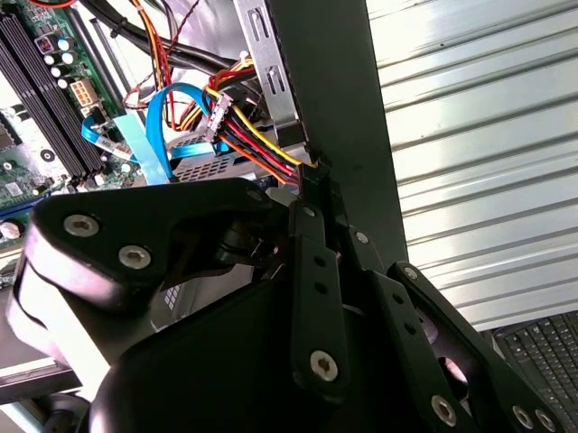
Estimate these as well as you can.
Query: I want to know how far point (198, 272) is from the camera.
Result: 111 mm.
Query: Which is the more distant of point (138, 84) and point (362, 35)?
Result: Point (138, 84).
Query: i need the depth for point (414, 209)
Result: 392 mm.
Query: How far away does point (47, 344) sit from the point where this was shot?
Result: 82 mm.
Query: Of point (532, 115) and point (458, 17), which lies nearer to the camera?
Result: Point (458, 17).
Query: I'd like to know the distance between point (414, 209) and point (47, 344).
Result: 367 mm.
